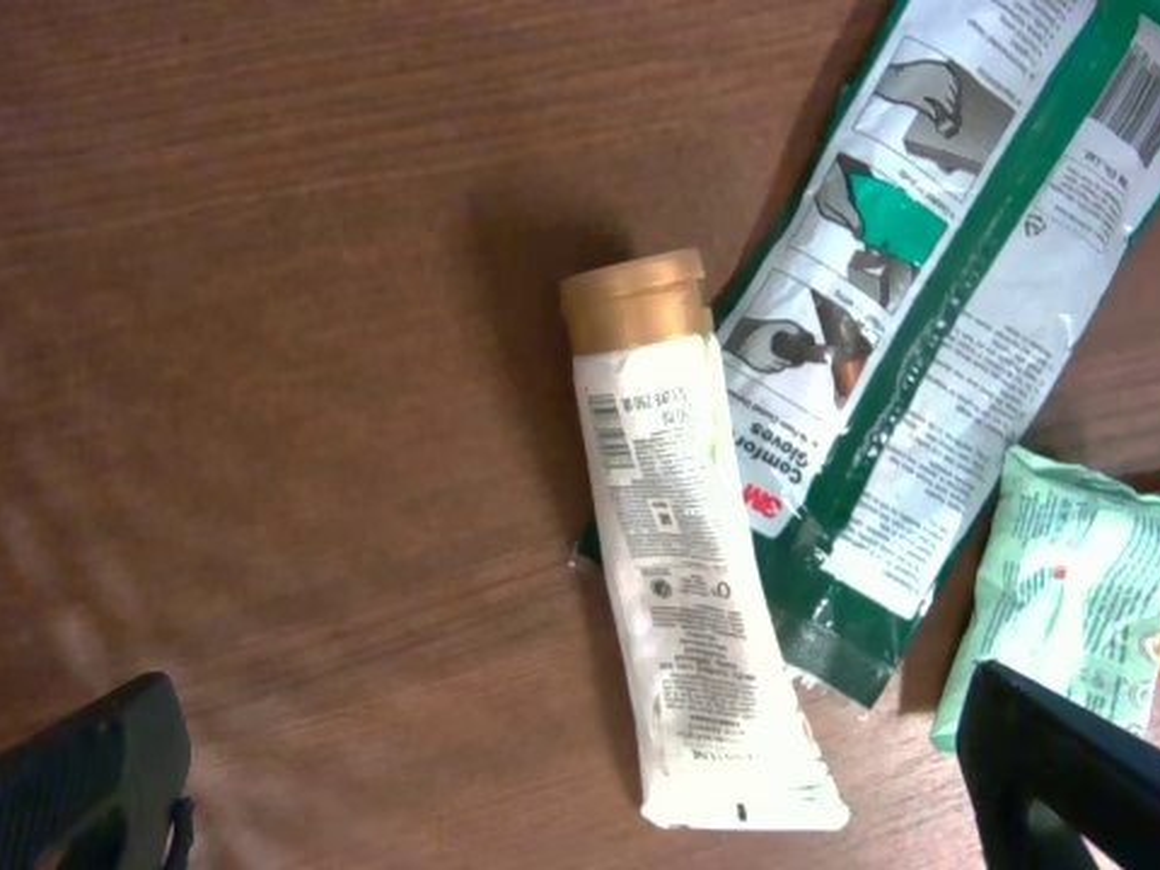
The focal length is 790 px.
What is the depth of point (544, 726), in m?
0.299
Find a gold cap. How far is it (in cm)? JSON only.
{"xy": [631, 303], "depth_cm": 24.0}
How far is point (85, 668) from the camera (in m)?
0.271
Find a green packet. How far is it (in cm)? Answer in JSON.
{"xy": [1083, 576], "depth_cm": 29.2}
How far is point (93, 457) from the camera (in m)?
0.265
